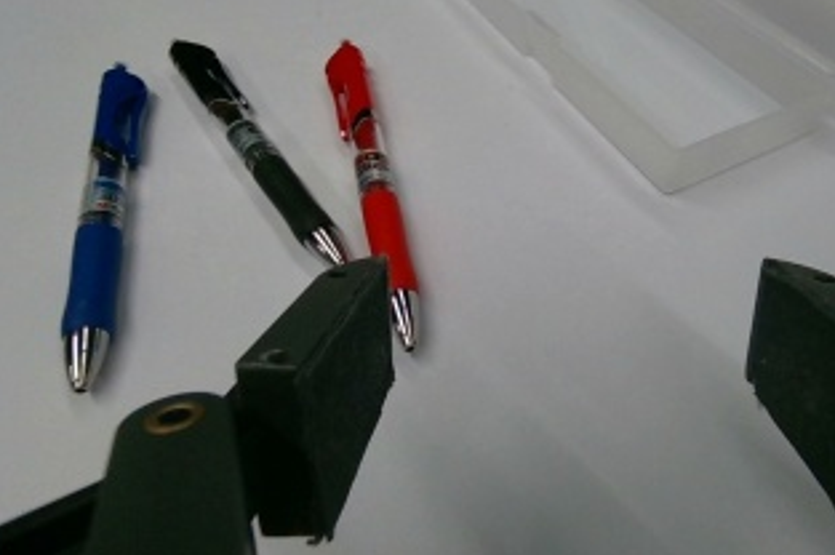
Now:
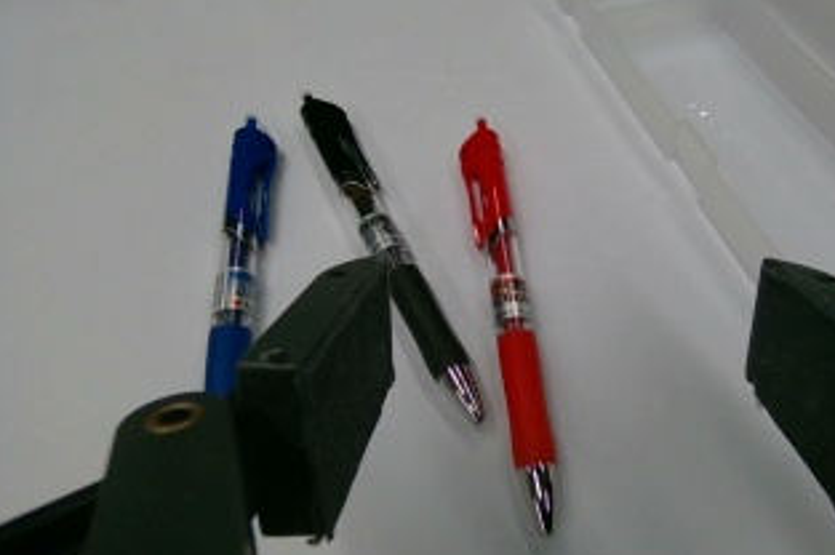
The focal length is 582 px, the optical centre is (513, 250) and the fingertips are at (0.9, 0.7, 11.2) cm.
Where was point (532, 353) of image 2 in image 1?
[394, 209]
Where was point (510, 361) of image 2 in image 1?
[373, 215]
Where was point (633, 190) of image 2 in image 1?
[493, 82]
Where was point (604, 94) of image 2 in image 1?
[464, 14]
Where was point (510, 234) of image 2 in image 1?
[373, 122]
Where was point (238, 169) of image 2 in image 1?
[107, 102]
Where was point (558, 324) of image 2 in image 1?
[423, 193]
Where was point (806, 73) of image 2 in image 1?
out of view
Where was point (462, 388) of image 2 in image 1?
[328, 246]
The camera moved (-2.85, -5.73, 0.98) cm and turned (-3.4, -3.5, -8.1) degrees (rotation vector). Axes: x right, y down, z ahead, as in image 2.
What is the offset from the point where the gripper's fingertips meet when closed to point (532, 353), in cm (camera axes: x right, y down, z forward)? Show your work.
Same point in image 1: (394, 209)
Lens distortion: small
Corrected for the turn = (394, 209) rotated by (3.4, 3.5, 8.1) degrees = (439, 161)
Shift in y = 161 - 353 = -192 px
Pixels from centre = 161 - 250 = -89 px
Depth = (focal length × move down - pixels from centre × move ahead) / shift = (582 × (-5.73) - (-89) × 0.98) / (-192) = (-3334.86 - (-87.22)) / (-192) = -3247.64 / (-192) = 16.9 cm
Right of the camera = (x - centre x) × depth / focal length = (532 - 513) × 16.9 / 582 = 0.6 cm
Down from the camera = (y - centre y) × depth / focal length = (353 - 250) × 16.9 / 582 = 3.0 cm
From the fingertips = (right, down, depth) - fingertips = (0.6, 3.0, 16.9) - (0.9, 0.7, 11.2) = (-0.3, 2.3, 5.7) cm
If I closed now, would that point be between the fingertips? no
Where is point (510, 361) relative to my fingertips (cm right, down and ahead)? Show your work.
Same point in image 1: (373, 215)
Lens distortion: small
Corrected for the turn = (373, 215) rotated by (3.4, 3.5, 8.1) degrees = (418, 164)
Shift in y = 164 - 361 = -197 px
Pixels from centre = 164 - 250 = -86 px
Depth = (focal length × move down - pixels from centre × move ahead) / shift = (582 × (-5.73) - (-86) × 0.98) / (-197) = (-3334.86 - (-84.28)) / (-197) = -3250.58 / (-197) = 16.5 cm
Right of the camera = (x - centre x) × depth / focal length = (510 - 513) × 16.5 / 582 = -0.1 cm
Down from the camera = (y - centre y) × depth / focal length = (361 - 250) × 16.5 / 582 = 3.1 cm
From the fingertips = (right, down, depth) - fingertips = (-0.1, 3.1, 16.5) - (0.9, 0.7, 11.2) = (-1.0, 2.4, 5.3) cm
If I closed now, would that point be between the fingertips? no
